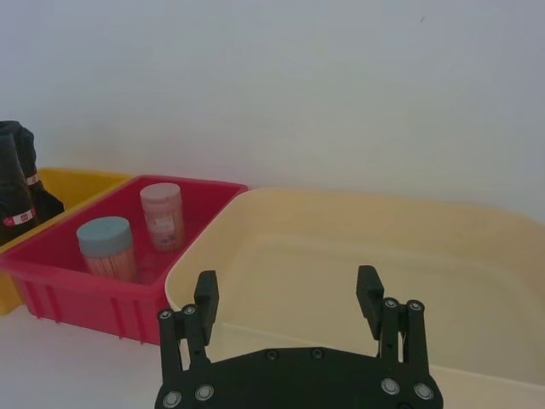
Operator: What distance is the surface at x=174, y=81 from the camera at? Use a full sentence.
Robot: From the viewpoint of this photo, the surface at x=174, y=81 is 45.5 cm away.
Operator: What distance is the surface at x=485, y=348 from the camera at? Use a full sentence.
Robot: From the viewpoint of this photo, the surface at x=485, y=348 is 30.7 cm away.
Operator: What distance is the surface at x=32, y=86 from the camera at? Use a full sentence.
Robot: From the viewpoint of this photo, the surface at x=32, y=86 is 51.4 cm away.
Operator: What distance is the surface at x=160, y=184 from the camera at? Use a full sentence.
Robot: From the viewpoint of this photo, the surface at x=160, y=184 is 44.2 cm away.
